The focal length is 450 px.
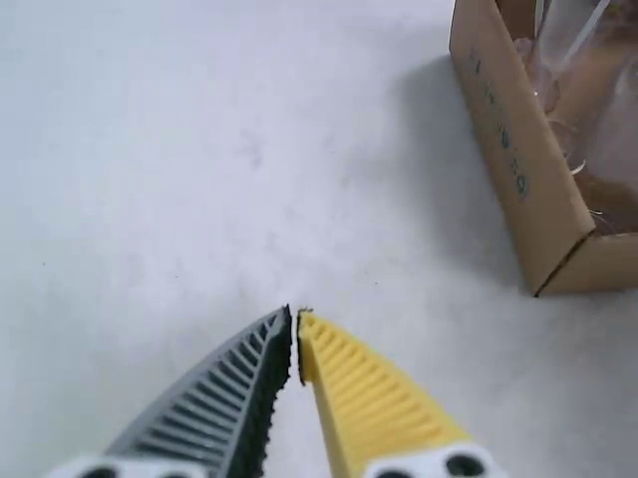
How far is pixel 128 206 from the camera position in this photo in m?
0.23

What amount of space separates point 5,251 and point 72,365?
7.7 cm

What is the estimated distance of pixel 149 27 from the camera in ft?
0.97

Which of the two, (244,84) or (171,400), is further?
(244,84)

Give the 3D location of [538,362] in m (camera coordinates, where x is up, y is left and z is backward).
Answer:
(-0.047, -0.084, -0.174)

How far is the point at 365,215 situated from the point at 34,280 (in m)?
0.16

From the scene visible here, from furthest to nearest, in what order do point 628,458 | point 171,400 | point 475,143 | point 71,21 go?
1. point 71,21
2. point 475,143
3. point 628,458
4. point 171,400

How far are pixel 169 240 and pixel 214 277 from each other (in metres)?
0.03

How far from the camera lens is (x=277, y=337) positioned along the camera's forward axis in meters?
0.12

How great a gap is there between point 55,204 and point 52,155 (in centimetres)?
3.5

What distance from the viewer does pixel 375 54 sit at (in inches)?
10.33

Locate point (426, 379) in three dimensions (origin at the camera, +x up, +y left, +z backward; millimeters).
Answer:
(-54, -41, -175)

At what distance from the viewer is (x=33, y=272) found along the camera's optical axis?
0.21 meters

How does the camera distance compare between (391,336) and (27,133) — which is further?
(27,133)

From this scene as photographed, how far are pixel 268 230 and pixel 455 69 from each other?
140 millimetres

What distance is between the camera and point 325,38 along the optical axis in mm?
275

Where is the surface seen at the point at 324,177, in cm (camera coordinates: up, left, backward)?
(3.2, -0.2, -22.8)

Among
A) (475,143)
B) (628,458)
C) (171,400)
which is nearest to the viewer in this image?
(171,400)

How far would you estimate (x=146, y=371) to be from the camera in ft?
0.60

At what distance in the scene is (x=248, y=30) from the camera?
283mm

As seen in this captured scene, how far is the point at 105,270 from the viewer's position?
0.687ft

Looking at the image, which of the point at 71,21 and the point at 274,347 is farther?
the point at 71,21
